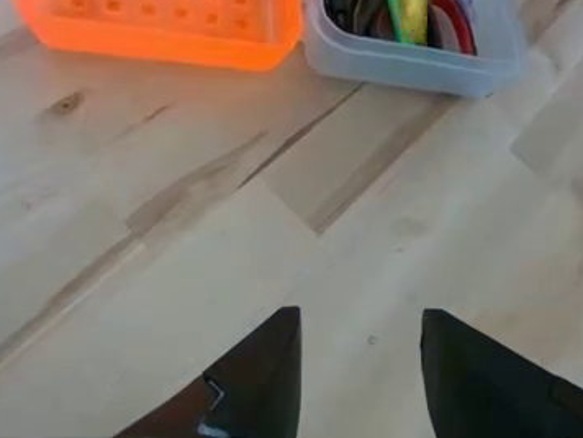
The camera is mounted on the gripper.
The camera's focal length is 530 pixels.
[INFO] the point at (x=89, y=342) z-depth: 21.4 centimeters.
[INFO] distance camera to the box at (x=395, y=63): 28.4 centimeters.
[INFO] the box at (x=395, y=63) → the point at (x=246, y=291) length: 14.6 centimeters.
